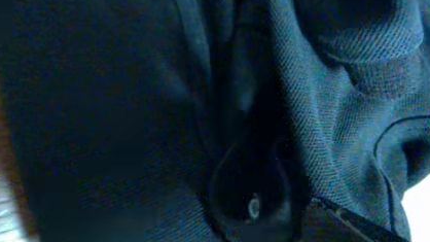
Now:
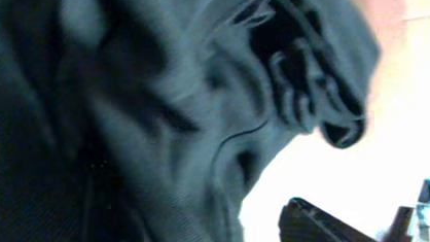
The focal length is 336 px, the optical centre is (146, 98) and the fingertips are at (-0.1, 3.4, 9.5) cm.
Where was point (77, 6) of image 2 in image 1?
out of view
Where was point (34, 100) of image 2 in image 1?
[205, 44]
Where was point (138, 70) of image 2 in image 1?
[346, 17]
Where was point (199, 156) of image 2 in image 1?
[366, 128]
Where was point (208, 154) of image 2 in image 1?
[375, 130]
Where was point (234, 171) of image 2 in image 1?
[398, 158]
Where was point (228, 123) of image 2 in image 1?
[403, 104]
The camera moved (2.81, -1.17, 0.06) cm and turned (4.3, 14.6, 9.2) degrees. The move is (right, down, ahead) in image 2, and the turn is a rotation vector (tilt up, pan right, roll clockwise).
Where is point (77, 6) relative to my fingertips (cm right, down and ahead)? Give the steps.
Match in image 1: out of view, so can't triangulate
Depth by eye ~ 10.5 cm
Right of the camera = (x - centre x) * depth / focal length = (77 - 146) * 10.5 / 336 = -2.2 cm
Down from the camera = (y - centre y) * depth / focal length = (6 - 98) * 10.5 / 336 = -2.9 cm
Offset = (right, down, depth) - fingertips = (-2.2, -2.9, 10.5) - (-0.1, 3.4, 9.5) = (-2.1, -6.3, 1.0) cm
Would the fingertips close on that exact spot? no
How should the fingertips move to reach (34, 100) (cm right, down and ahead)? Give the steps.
Match in image 1: (205, 44)
Lens distortion: small
Corrected for the turn = (205, 44) rotated by (-4.3, -14.6, -9.2) degrees = (112, 68)
Disparity in x = 112 - 34 = 78 px
Pixels from centre = 112 - 146 = -34 px
Depth = (focal length * move right - pixels from centre * move ahead) / disparity = (336 * 2.81 - (-34) * 0.06) / 78 = (944.16 - (-2.04)) / 78 = 946.2 / 78 = 12.1 cm
Right of the camera = (x - centre x) * depth / focal length = (34 - 146) * 12.1 / 336 = -4.0 cm
Down from the camera = (y - centre y) * depth / focal length = (100 - 98) * 12.1 / 336 = 0.1 cm
Offset = (right, down, depth) - fingertips = (-4.0, 0.1, 12.1) - (-0.1, 3.4, 9.5) = (-3.9, -3.3, 2.6) cm
Would the fingertips close on that exact spot? no
